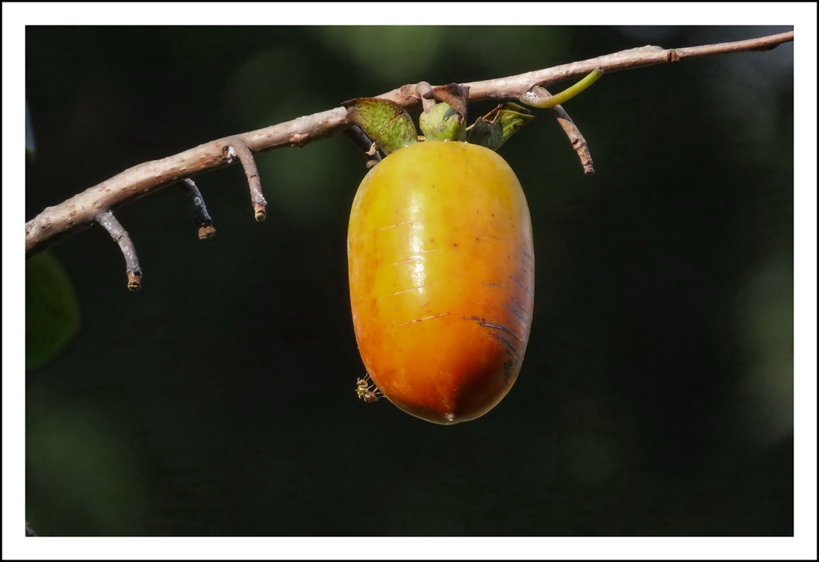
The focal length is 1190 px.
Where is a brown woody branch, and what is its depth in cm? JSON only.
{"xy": [317, 129], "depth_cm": 31.6}
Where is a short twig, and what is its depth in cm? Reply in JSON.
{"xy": [568, 129], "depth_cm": 30.9}
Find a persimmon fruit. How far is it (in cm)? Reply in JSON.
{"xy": [441, 277], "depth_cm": 28.1}
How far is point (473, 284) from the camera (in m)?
0.282
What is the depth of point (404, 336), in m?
0.284
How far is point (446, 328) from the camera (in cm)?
28.1
